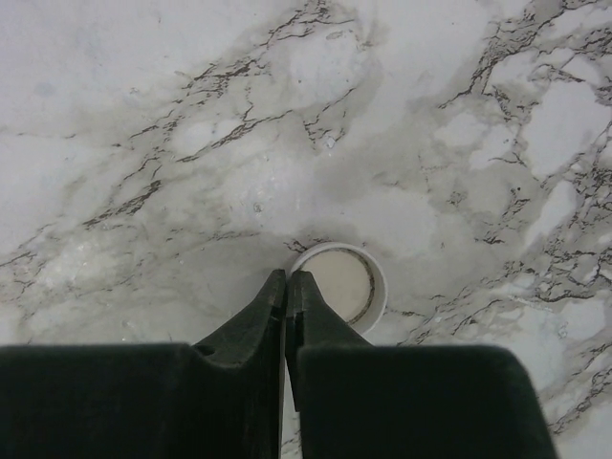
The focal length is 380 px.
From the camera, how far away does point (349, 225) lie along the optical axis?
0.160 meters

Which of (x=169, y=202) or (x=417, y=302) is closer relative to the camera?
(x=169, y=202)

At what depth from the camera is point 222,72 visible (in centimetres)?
14.2

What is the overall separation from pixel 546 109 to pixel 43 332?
238 millimetres

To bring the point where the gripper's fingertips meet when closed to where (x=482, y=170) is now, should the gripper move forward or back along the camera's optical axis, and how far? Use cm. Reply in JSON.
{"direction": "forward", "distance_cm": 2.6}

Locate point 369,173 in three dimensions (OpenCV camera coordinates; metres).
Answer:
(0.026, -0.025, 0.161)

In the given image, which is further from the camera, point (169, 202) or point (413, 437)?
point (169, 202)

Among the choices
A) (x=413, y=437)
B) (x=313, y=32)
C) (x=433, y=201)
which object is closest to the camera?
(x=413, y=437)

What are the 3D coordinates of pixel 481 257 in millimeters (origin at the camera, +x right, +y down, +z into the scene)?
(83, 13, 179)

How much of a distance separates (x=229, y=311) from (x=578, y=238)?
0.592 feet

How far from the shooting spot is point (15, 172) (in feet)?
0.416

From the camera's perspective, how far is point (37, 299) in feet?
0.432

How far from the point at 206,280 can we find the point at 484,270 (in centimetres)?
12.9

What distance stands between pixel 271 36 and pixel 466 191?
10.9 centimetres

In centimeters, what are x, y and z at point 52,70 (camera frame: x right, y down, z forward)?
(-8.7, -5.5, 12.7)

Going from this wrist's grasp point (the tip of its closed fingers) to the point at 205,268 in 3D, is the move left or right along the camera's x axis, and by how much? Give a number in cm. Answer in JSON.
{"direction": "left", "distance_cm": 3.3}

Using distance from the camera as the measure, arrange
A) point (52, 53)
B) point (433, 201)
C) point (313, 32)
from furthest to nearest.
point (433, 201) > point (313, 32) > point (52, 53)

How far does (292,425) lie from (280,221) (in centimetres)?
9.8

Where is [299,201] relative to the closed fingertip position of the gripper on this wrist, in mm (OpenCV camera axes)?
(4, -30, 5)

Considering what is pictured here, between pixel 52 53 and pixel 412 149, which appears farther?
pixel 412 149

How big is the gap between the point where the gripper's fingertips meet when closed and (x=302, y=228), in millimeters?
21

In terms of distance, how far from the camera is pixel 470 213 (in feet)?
0.577

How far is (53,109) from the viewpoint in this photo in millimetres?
128

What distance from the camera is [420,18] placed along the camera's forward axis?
0.161m

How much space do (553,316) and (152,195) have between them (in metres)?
0.202

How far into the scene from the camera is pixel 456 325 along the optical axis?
17.9cm

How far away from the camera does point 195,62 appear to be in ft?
0.456
